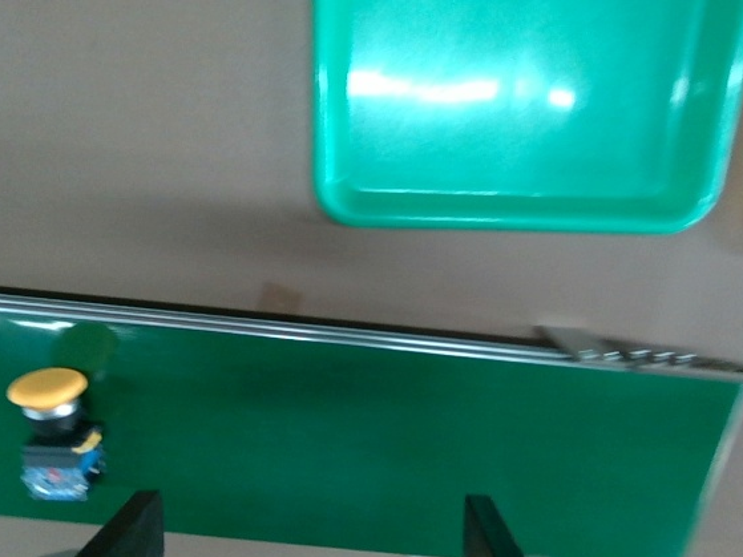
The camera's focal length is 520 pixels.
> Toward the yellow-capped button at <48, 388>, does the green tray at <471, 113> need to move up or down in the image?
down
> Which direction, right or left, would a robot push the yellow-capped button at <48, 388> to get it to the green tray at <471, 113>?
right
